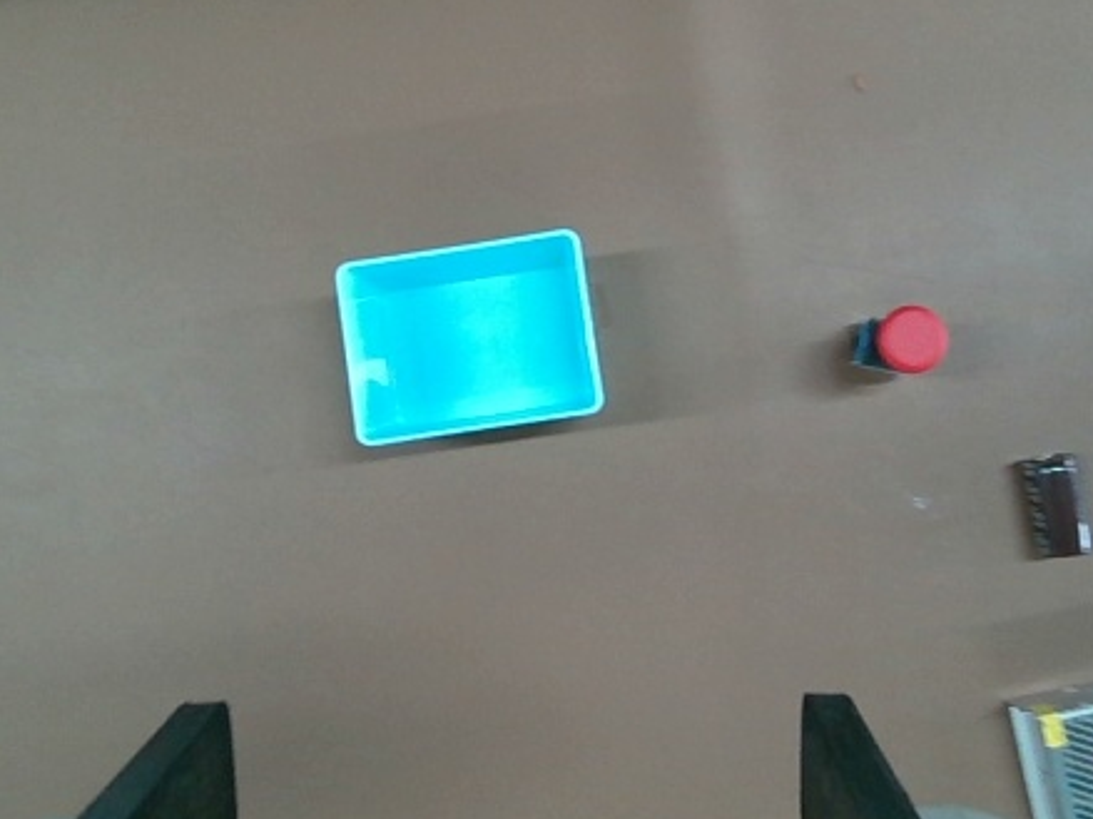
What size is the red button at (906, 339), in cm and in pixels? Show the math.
Real size ≈ 3.9 cm
Edge pixels: (877, 339), (947, 339)
Size in the image = 947 − 877 = 70 px
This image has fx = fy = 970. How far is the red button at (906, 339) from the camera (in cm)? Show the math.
Depth = focal length × real size / size in the image = 970 × 3.9 / 70 = 54.0 cm
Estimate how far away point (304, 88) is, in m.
0.644
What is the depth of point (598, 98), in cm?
63.6
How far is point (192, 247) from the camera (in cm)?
63.9
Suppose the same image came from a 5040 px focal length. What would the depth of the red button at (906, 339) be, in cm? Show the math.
Depth = focal length × real size / size in the image = 5040 × 3.9 / 70 = 280.8 cm
